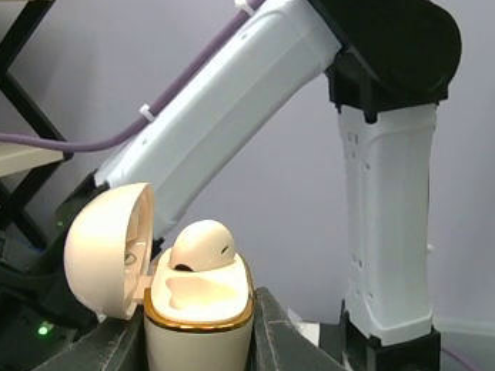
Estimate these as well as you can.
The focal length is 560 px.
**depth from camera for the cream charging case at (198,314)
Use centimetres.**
Approximately 10.7 centimetres

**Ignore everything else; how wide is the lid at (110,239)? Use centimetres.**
Approximately 1.8 centimetres

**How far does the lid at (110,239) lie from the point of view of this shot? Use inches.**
Approximately 4.4 inches

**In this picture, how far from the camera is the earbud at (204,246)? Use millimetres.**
Approximately 121 millimetres

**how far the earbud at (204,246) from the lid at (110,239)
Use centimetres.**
Approximately 2.1 centimetres

